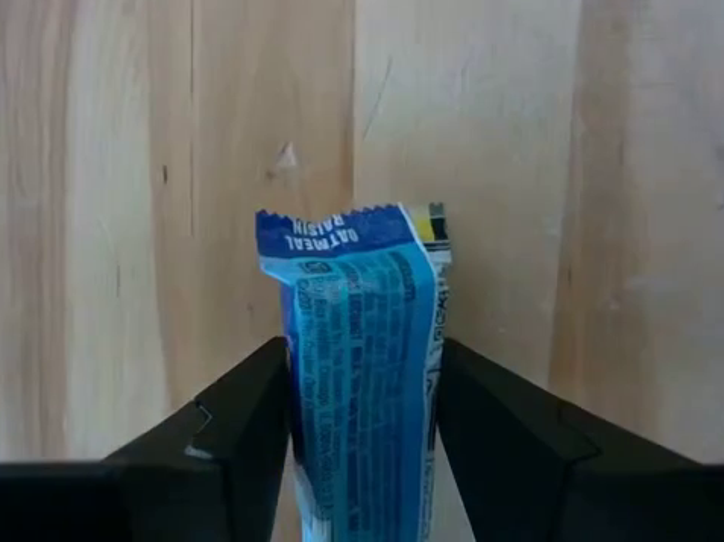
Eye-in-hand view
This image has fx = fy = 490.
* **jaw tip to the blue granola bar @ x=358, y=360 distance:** 25 millimetres
